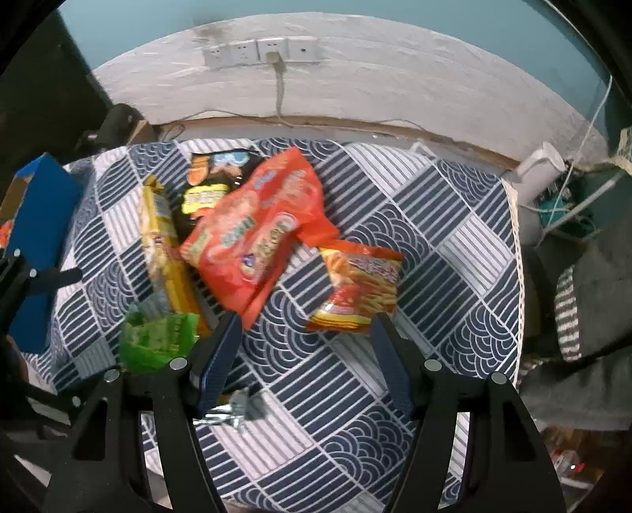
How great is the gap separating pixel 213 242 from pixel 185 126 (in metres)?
0.880

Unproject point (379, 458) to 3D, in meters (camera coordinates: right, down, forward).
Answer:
(0.072, 0.199, 0.167)

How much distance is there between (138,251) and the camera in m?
0.247

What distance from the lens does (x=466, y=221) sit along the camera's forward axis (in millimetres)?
232

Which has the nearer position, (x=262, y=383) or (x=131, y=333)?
(x=131, y=333)

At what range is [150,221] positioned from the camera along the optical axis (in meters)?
0.215

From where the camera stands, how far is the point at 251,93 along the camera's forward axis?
2.170ft

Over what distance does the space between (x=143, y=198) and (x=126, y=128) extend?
2.606 feet

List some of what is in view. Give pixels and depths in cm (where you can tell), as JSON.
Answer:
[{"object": "small red-orange bag", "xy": [360, 288], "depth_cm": 18.5}, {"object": "blue-sided cardboard box", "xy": [36, 245]}]

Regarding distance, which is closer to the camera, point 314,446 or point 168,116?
point 314,446

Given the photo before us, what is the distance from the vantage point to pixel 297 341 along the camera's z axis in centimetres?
22.1

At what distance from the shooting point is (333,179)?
254mm

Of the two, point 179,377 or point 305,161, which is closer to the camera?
point 179,377

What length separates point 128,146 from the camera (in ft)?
0.909

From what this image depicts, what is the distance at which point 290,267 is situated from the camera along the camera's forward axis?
9.58 inches

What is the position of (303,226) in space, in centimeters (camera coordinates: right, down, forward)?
(-0.2, -2.5, 21.0)

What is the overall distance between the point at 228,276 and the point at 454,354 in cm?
23.3

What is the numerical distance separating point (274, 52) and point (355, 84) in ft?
0.852
